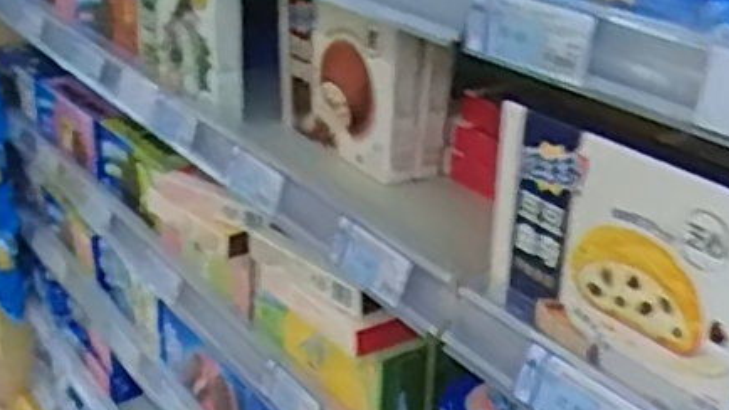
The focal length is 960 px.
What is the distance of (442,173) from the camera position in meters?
0.86

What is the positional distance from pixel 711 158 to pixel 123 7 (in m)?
0.72

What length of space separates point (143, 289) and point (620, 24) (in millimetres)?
910

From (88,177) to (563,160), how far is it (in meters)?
0.98

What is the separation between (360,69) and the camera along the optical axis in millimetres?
837

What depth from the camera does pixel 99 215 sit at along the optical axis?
4.247 feet

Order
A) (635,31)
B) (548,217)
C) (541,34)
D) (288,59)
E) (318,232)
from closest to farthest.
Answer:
1. (635,31)
2. (541,34)
3. (548,217)
4. (318,232)
5. (288,59)

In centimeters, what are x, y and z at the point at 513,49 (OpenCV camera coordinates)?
(8.3, -8.7, 53.3)

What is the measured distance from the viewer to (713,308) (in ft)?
1.55

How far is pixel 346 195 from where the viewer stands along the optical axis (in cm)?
90.9

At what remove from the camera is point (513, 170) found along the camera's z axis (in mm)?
580

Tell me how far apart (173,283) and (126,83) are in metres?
0.25

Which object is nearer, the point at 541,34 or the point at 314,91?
the point at 541,34

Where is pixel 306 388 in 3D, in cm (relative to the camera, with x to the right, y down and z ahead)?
(-5.4, 17.2, 90.0)

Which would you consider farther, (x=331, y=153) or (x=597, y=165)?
(x=331, y=153)

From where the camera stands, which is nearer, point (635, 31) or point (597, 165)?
point (635, 31)

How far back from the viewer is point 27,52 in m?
1.71

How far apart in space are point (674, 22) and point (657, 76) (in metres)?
0.03

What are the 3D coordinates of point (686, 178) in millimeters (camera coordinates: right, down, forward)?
(158, -13, 467)

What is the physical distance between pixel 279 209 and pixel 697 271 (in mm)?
430

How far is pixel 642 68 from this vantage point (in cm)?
45.4

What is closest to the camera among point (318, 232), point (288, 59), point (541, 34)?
point (541, 34)

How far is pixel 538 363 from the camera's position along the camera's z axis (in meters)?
0.57
